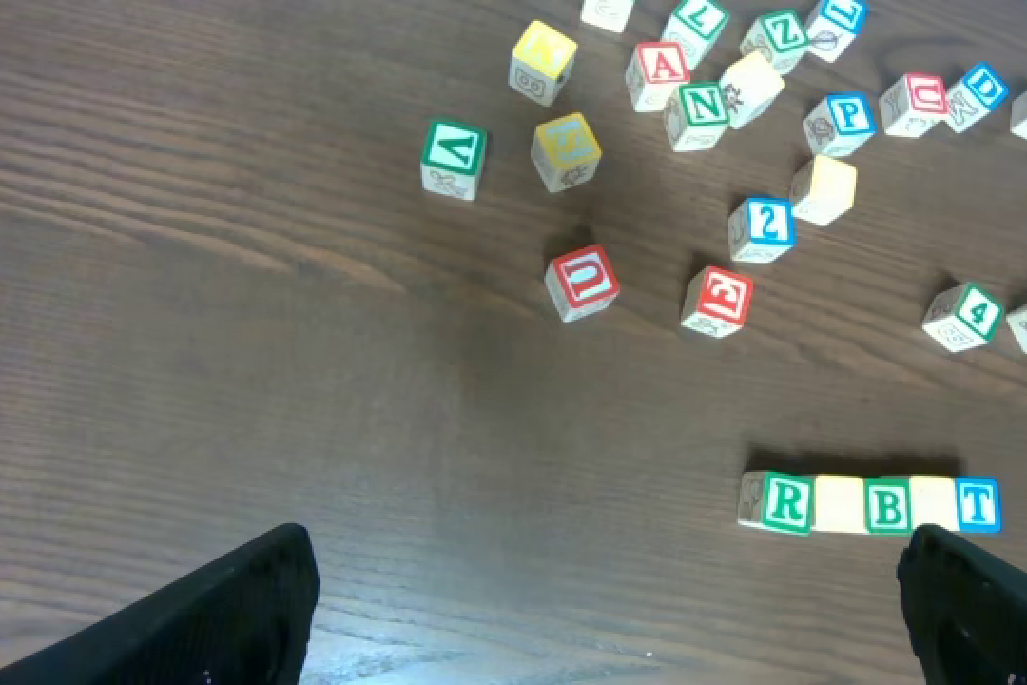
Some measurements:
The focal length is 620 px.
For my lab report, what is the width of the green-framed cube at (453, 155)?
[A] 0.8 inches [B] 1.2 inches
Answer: B
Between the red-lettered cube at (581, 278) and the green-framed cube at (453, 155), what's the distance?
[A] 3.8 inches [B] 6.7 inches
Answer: A
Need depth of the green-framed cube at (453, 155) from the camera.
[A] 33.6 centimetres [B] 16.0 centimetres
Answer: A
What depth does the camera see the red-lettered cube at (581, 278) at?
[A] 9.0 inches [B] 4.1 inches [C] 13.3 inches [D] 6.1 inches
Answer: C
